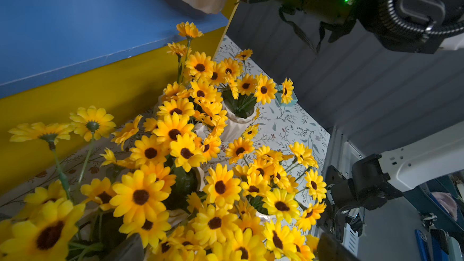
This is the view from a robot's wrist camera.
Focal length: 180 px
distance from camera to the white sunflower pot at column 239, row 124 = 36 centimeters
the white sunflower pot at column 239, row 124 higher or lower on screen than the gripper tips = higher
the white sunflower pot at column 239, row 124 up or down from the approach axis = down
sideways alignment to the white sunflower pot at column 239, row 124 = right: 2 centimeters
